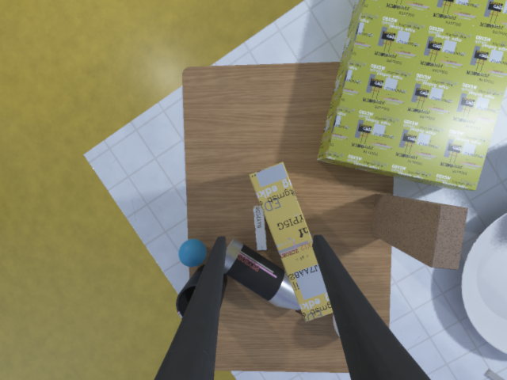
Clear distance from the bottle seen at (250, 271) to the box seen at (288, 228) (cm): 2.6
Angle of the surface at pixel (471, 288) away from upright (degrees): 65
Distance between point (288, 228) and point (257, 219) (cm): 15.2
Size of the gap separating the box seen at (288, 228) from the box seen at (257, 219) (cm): 0.6
